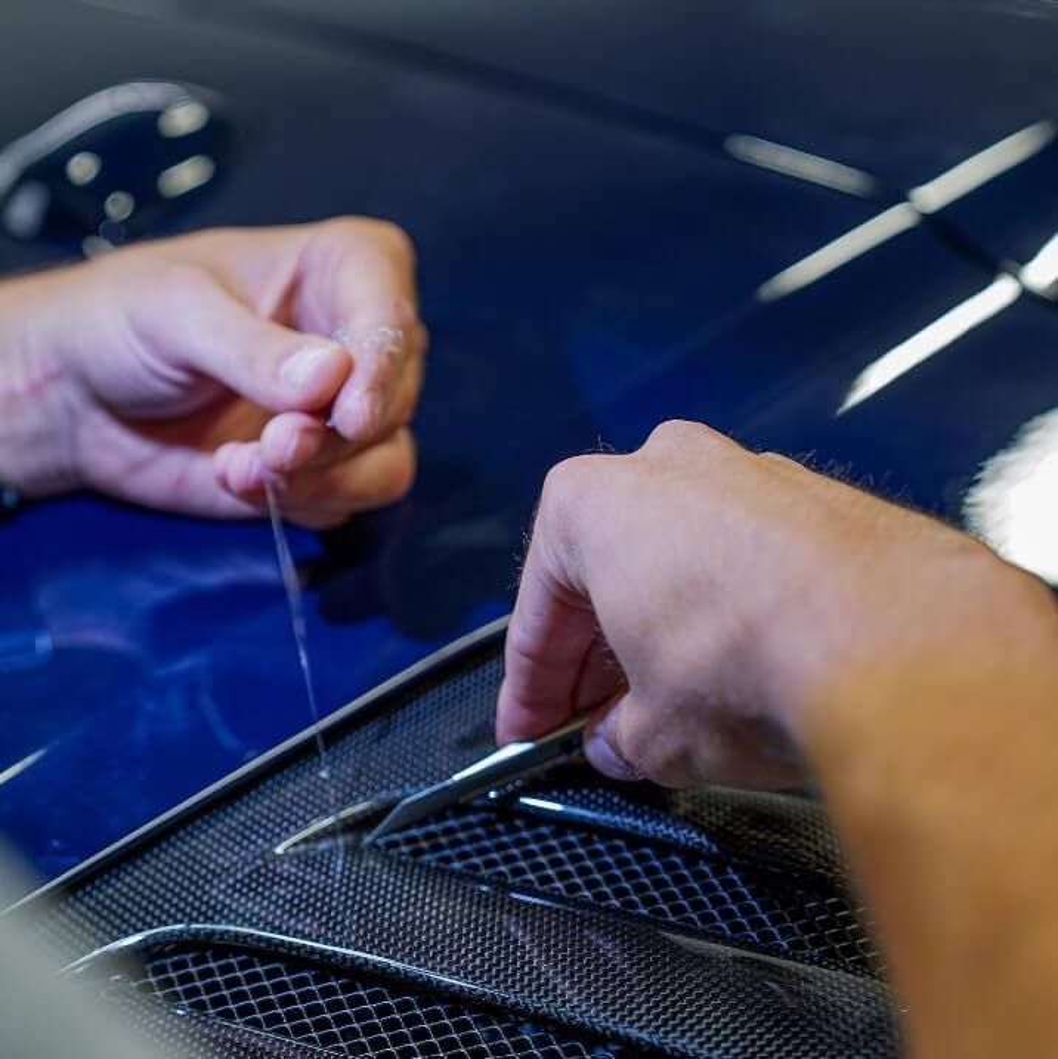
Find the depth of the hood vent at (336, 1006). 69.8 cm.
Looking at this photo, what's the depth of the carbon fiber trim at (512, 900)? 72.4 cm.
